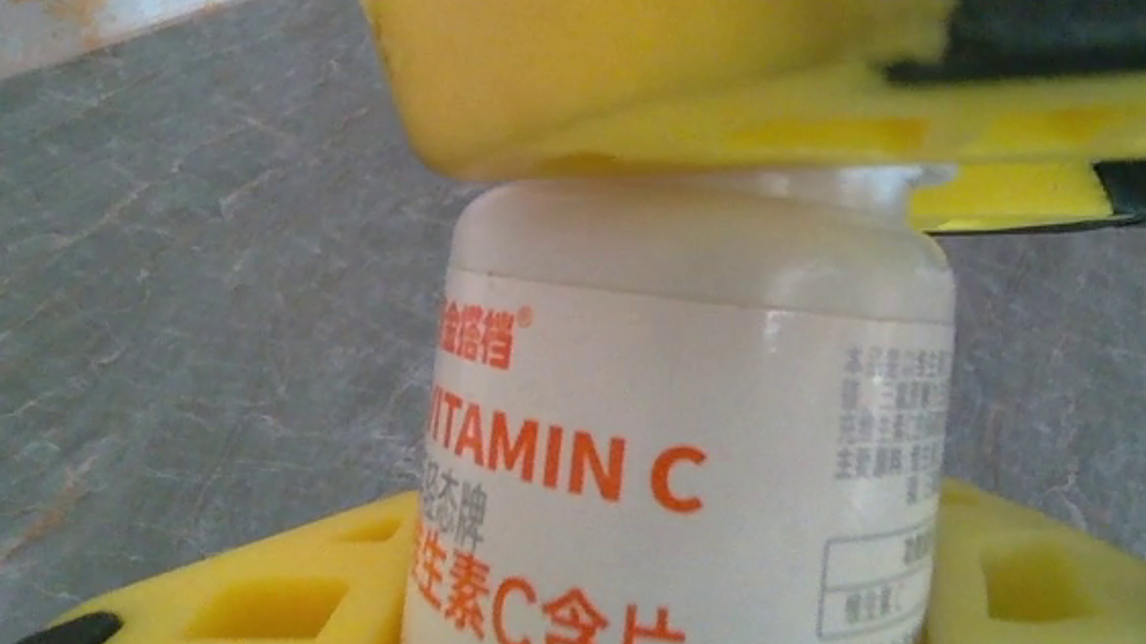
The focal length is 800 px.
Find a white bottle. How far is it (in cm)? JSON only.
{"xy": [690, 406], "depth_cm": 5.4}
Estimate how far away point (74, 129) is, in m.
0.406
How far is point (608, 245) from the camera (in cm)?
5.7
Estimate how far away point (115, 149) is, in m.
0.401
